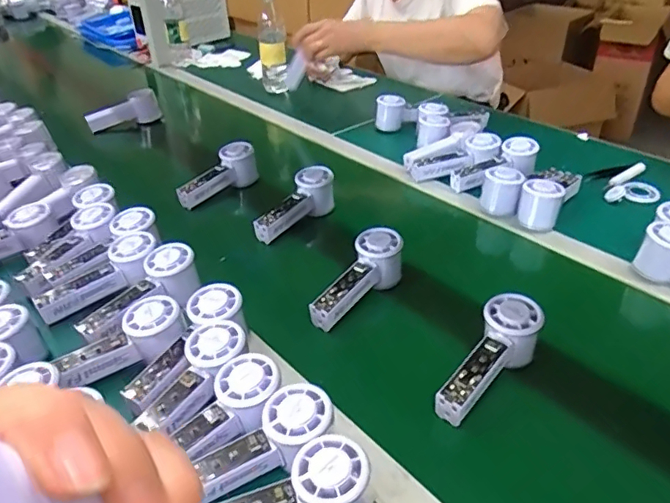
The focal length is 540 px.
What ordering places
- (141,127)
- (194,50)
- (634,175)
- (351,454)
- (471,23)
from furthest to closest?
1. (194,50)
2. (141,127)
3. (471,23)
4. (634,175)
5. (351,454)

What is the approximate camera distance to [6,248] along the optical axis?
2.321 feet

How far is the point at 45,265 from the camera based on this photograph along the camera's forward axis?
67.7 centimetres

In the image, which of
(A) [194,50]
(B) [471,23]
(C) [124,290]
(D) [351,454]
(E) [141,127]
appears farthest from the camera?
(A) [194,50]

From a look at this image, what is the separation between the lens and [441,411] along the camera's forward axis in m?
0.505

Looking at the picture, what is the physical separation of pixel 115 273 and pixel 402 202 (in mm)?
879

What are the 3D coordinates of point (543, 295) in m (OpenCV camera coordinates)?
(0.316, 0.067, 0.821)

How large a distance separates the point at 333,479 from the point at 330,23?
0.936 meters

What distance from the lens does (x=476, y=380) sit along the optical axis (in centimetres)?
51.4

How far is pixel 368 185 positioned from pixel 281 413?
0.994 meters

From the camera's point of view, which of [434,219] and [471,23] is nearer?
[471,23]

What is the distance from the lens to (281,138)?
1340mm

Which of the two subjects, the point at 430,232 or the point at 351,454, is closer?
the point at 351,454

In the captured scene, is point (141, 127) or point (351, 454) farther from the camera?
point (141, 127)

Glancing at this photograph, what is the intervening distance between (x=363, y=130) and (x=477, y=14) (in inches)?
12.22

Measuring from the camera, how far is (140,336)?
537 millimetres

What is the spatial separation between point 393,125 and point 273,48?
0.379 meters

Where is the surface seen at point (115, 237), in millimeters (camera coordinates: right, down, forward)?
(-284, -19, 701)

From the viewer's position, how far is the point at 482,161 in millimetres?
901

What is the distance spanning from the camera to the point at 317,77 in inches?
53.69

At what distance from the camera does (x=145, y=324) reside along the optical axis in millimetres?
538

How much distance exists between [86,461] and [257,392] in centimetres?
35.7

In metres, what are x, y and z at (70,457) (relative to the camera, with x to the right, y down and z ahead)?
(-0.057, 0.044, 0.116)
